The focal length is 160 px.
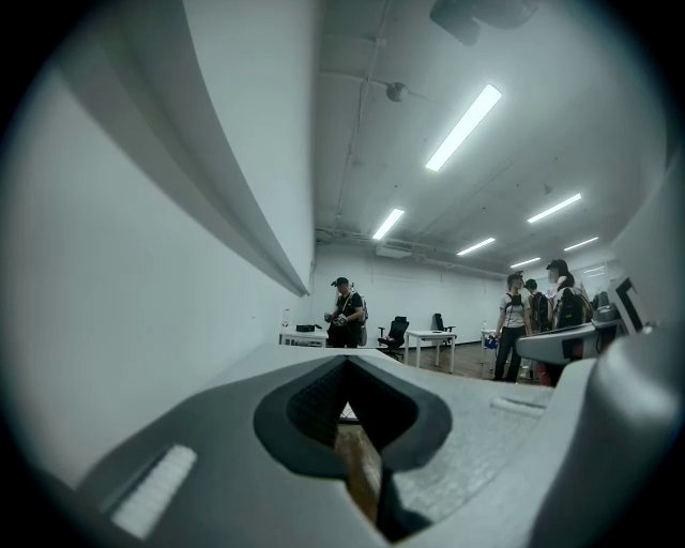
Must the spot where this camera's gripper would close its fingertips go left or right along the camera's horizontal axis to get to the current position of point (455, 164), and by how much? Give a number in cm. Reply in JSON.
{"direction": "right", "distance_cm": 171.4}

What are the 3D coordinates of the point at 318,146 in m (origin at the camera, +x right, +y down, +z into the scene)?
(-0.359, -1.771, 1.872)

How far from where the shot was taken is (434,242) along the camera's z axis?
4.506m

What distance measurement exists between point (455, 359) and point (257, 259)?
4426mm

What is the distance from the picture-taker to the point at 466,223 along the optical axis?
3375 millimetres

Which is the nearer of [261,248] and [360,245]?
[261,248]

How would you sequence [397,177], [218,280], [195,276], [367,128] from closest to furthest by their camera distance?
1. [195,276]
2. [218,280]
3. [367,128]
4. [397,177]

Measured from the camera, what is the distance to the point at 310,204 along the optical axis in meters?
2.390

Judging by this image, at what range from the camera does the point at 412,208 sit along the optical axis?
3.175 m

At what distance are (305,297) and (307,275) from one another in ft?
3.501

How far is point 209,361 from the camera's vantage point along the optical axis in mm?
499

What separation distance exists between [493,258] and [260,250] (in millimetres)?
7220

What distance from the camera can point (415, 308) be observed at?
4.614 m

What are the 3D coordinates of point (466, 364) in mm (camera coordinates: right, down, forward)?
(2571, 1906, 2697)

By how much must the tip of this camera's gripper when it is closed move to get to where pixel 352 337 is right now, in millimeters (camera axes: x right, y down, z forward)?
(107, 843, 2098)

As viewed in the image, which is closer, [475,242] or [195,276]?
[195,276]

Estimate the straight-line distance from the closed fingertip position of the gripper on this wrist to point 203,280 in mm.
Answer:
659

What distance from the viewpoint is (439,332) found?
9.421 ft

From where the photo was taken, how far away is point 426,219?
3.520m

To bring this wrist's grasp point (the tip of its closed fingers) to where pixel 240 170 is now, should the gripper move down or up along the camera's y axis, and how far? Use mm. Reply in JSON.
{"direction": "up", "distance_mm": 382}

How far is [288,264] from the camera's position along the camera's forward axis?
1442 millimetres

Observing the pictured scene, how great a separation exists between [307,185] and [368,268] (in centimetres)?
317.9

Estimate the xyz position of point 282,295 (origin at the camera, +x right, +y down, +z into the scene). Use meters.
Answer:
(-0.720, 0.246, 1.789)

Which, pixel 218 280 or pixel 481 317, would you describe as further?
pixel 481 317

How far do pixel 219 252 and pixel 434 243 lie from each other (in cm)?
516.6

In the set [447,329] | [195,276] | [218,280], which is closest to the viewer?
[195,276]

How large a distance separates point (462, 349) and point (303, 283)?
5.028 metres
